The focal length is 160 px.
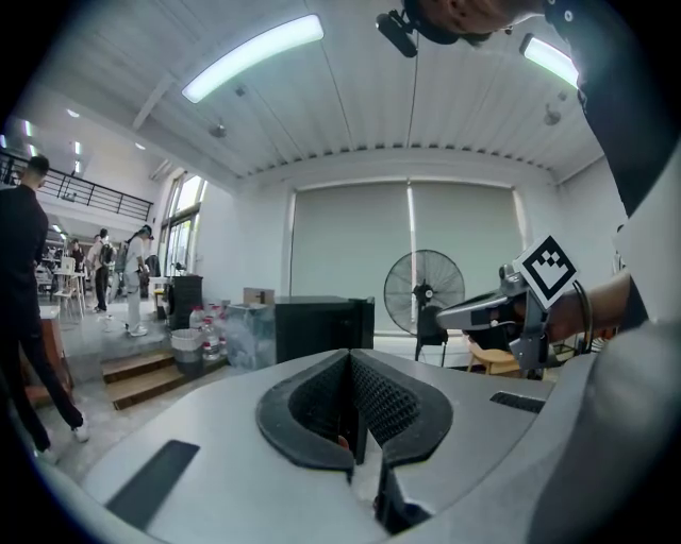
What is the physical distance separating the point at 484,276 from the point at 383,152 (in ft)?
7.11

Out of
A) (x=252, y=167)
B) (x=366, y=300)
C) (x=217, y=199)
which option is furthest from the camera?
(x=217, y=199)

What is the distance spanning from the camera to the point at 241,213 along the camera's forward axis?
2.33 metres

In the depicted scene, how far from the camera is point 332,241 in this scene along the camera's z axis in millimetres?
2217

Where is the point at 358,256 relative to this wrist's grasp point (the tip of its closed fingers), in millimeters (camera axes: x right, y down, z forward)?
(162, -235, 2029)

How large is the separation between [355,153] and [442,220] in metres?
1.49

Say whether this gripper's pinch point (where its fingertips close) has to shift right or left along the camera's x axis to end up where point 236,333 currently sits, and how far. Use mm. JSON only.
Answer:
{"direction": "left", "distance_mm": 1292}

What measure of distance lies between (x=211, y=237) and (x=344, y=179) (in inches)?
102.01

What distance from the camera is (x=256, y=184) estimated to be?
225.4cm

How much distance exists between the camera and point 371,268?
2095 mm

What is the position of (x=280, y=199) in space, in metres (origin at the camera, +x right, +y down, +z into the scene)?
(-0.966, -1.059, 2.192)

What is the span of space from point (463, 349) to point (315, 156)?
3.24 metres

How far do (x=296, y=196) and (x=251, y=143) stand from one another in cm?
100.6

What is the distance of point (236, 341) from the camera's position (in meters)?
1.62

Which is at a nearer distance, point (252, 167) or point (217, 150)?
point (217, 150)

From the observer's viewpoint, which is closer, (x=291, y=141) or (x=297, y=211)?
(x=291, y=141)

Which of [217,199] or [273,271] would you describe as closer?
[273,271]

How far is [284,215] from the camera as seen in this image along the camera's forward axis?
215.1 cm

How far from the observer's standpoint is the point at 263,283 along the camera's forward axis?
7.012 ft

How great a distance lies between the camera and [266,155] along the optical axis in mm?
1901

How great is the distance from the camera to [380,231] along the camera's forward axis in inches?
82.70

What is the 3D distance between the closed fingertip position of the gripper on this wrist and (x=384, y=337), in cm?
216.2

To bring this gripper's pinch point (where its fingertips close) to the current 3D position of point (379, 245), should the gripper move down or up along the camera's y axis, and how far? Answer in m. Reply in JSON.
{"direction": "up", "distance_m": 0.374}

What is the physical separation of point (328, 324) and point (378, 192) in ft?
6.58

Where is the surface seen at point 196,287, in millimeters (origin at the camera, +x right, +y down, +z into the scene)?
(-2323, 271, 1981)

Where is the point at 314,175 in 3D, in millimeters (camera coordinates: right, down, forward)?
(-456, -1397, 2162)

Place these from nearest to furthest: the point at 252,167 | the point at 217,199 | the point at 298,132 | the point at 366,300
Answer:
1. the point at 366,300
2. the point at 298,132
3. the point at 252,167
4. the point at 217,199
